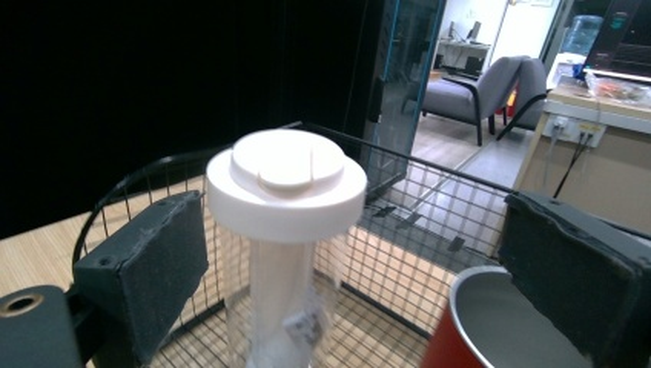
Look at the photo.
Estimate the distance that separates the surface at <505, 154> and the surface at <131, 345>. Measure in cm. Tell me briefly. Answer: Just about 327.0cm.
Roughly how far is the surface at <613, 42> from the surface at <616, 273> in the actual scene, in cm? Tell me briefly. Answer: I get 182.2cm.
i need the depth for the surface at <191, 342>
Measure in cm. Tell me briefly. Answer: It's about 27.6cm away.
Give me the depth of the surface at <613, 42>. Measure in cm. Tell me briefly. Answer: 135.9cm from the camera.
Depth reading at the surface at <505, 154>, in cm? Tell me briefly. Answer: That's 289.2cm.
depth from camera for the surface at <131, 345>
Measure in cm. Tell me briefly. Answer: Close to 6.1cm.
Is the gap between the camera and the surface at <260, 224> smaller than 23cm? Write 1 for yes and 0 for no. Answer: 1
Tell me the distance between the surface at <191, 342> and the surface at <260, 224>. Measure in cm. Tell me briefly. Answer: Somewhere around 19.3cm.
